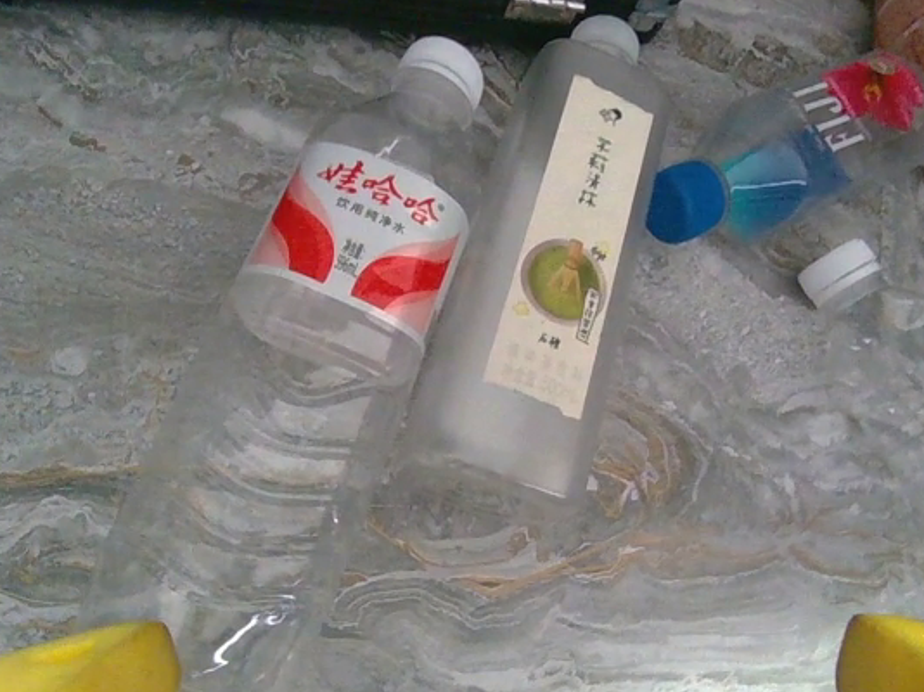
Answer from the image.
With respect to the gripper tips, the lateral displacement of the blue cap at (687, 206) is 0.072 meters right.
For the fingertips to be even with the blue cap at (687, 206), the arm must advance 0.204 meters.
From the end effector fingertips to the white cap at (435, 54) it is 0.218 meters.
Distance from the claw tips to the blue-capped bottle at (791, 149) is estimated at 0.258 meters.
According to the wrist camera, the black case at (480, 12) sits relative to the claw's center line at 0.097 meters up.
In the wrist view, the vertical jog that puts the tool tip in line with the blue cap at (687, 206) is 0.027 meters up.
